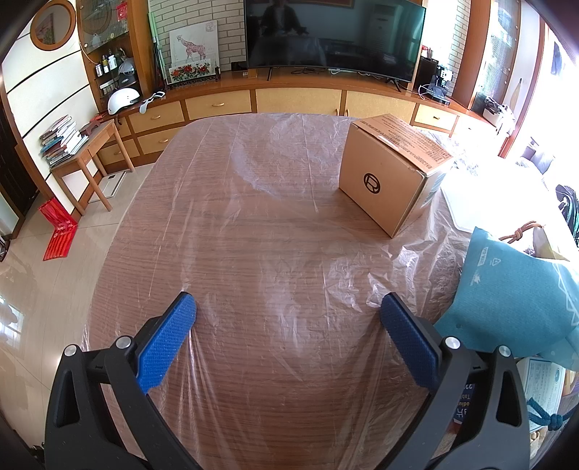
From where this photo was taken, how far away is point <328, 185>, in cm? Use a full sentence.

Relative to the camera, point <328, 185> sits at a depth of 16cm.

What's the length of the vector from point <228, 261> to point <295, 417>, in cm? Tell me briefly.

distance from point <228, 261> to point <295, 417> is roughly 9cm

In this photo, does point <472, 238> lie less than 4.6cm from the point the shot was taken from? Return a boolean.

False

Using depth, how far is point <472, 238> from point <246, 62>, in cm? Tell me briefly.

The Euclidean distance from point <472, 238> to point <246, 62> measures 158cm.

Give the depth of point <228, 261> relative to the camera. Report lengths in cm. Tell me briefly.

Looking through the camera, point <228, 261> is about 12cm away.

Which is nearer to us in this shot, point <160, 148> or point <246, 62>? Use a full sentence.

When point <160, 148> and point <246, 62> are compared by distance to the camera, the closer is point <246, 62>.

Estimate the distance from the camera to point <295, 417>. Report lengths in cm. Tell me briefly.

The camera sees point <295, 417> at a depth of 8cm.

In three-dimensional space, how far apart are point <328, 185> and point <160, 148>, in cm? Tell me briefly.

The real-world distance between point <328, 185> and point <160, 148> is approximately 166cm.

